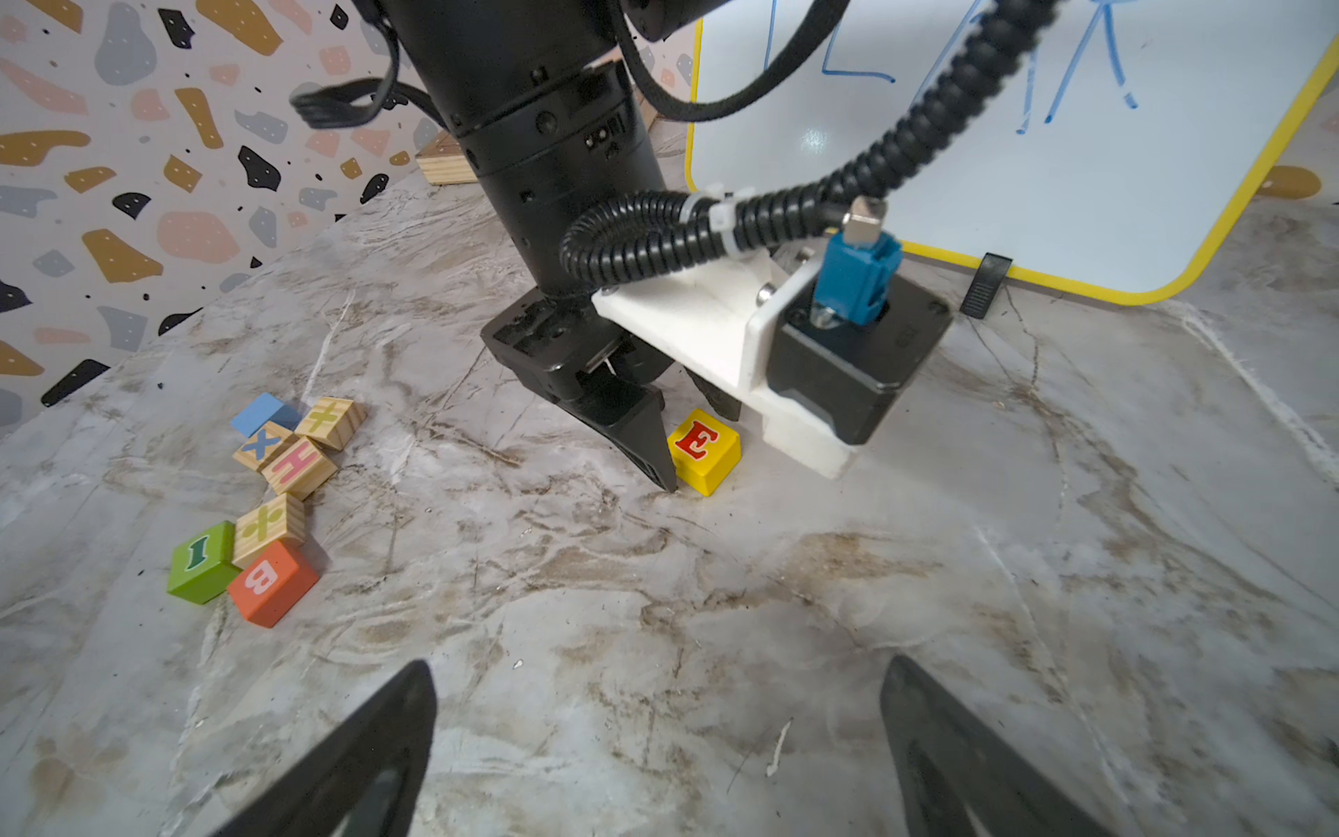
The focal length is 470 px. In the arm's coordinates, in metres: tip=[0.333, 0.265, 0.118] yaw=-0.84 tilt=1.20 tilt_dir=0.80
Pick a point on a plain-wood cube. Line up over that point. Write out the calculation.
Plain-wood cube: pixel (337, 416)
Spot straight below the gripper: (714, 762)
Error right in the picture ≈ -0.229 m
Error up in the picture ≈ 0.174 m
Picture right, in the arm's axes = (cos(yaw), sin(yaw)) = (cos(-0.84), sin(-0.84)) = (0.667, -0.745)
Picture up, in the arm's axes = (-sin(yaw), cos(yaw)) = (0.745, 0.667)
Move = error right × picture right + error up × picture up = -0.229 × (0.667, -0.745) + 0.174 × (0.745, 0.667) = (-0.023, 0.287) m
Goal = tip + move = (0.333, 0.265) + (-0.023, 0.287) = (0.310, 0.552) m
Distance to move = √((-0.023)² + 0.287²) = 0.288 m
Lined up to begin with (within 0.02 m)? 0.288 ≥ 0.02, so no
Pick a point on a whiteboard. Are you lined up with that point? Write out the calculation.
Whiteboard: pixel (1104, 172)
Spot straight below the gripper: (714, 762)
Error right in the picture ≈ 0.205 m
Error up in the picture ≈ 0.200 m
Picture right, in the arm's axes = (cos(yaw), sin(yaw)) = (cos(-0.84), sin(-0.84)) = (0.667, -0.745)
Picture up, in the arm's axes = (-sin(yaw), cos(yaw)) = (0.745, 0.667)
Move = error right × picture right + error up × picture up = 0.205 × (0.667, -0.745) + 0.200 × (0.745, 0.667) = (0.286, -0.019) m
Goal = tip + move = (0.333, 0.265) + (0.286, -0.019) = (0.619, 0.246) m
Distance to move = √(0.286² + (-0.019)²) = 0.287 m
Lined up (within 0.02 m)? 0.287 ≥ 0.02, so no
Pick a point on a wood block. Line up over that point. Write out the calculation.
Wood block: pixel (276, 521)
Spot straight below the gripper: (714, 762)
Error right in the picture ≈ -0.234 m
Error up in the picture ≈ 0.105 m
Picture right, in the arm's axes = (cos(yaw), sin(yaw)) = (cos(-0.84), sin(-0.84)) = (0.667, -0.745)
Picture up, in the arm's axes = (-sin(yaw), cos(yaw)) = (0.745, 0.667)
Move = error right × picture right + error up × picture up = -0.234 × (0.667, -0.745) + 0.105 × (0.745, 0.667) = (-0.078, 0.244) m
Goal = tip + move = (0.333, 0.265) + (-0.078, 0.244) = (0.255, 0.509) m
Distance to move = √((-0.078)² + 0.244²) = 0.256 m
Lined up to begin with (within 0.02 m)? 0.256 ≥ 0.02, so no
